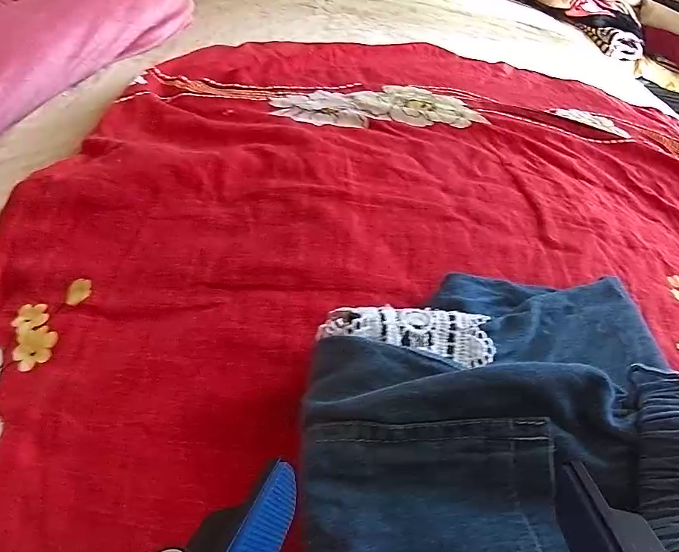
Any idea how far the spot at (479, 459) is from the spot at (433, 192)? Answer in mm. No need to be exact.
Answer: 212
Locate the red flowered bedspread with one point. Write None for anything that's not in the picture.
Answer: (278, 216)
Estimate, in the real 3D scene, the distance from the spot at (661, 332) to the spot at (562, 424). Answer in mm. No need to be exact.
Answer: 161
